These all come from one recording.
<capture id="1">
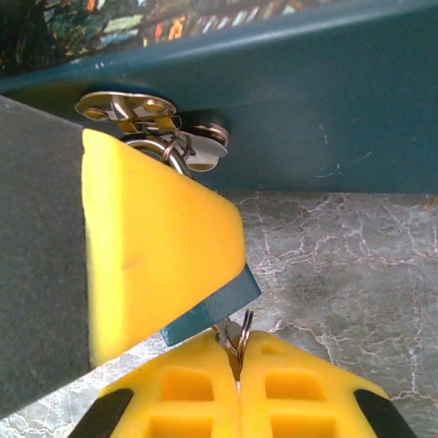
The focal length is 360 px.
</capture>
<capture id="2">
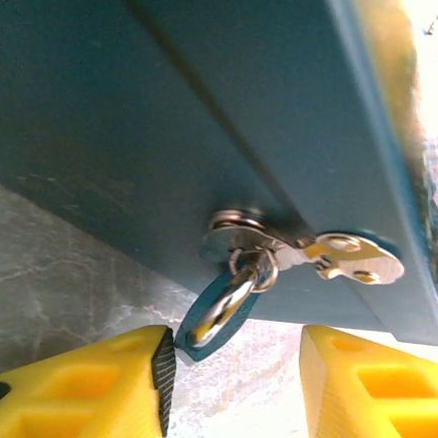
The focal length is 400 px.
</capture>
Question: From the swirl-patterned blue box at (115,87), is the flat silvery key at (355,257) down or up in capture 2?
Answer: Down

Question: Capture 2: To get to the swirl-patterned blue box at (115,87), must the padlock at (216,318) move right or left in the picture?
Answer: Left

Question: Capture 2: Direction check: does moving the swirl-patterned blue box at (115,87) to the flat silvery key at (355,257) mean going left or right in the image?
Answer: Right

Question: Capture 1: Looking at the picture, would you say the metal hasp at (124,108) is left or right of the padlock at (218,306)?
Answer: Left

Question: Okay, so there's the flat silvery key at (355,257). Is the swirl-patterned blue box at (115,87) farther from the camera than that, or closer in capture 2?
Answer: Closer

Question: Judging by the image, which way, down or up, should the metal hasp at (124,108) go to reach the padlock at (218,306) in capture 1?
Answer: Down

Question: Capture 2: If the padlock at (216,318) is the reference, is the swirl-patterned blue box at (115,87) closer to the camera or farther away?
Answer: Closer

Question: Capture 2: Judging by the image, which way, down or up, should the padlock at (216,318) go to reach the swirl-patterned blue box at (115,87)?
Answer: Up

